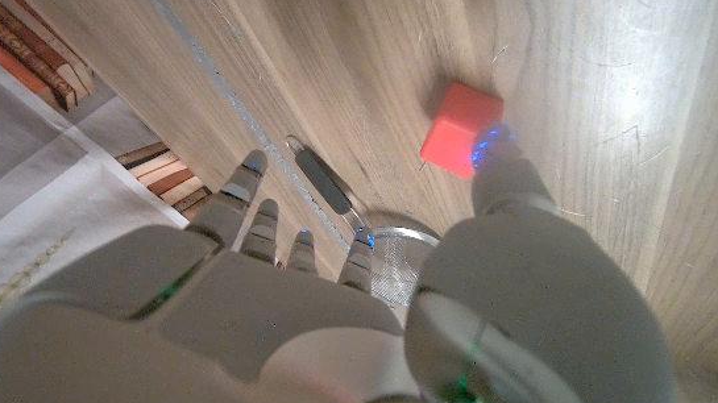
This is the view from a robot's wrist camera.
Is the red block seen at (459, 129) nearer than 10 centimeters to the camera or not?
no
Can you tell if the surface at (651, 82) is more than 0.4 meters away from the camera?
no
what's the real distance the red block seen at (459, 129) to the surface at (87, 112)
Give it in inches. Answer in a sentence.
The Euclidean distance from the red block seen at (459, 129) to the surface at (87, 112) measures 20.5 inches.
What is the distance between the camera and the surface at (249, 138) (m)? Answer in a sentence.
The estimated depth of the surface at (249, 138) from the camera is 0.379 meters.
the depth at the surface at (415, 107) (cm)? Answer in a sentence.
In this image, the depth of the surface at (415, 107) is roughly 24.6 centimeters.
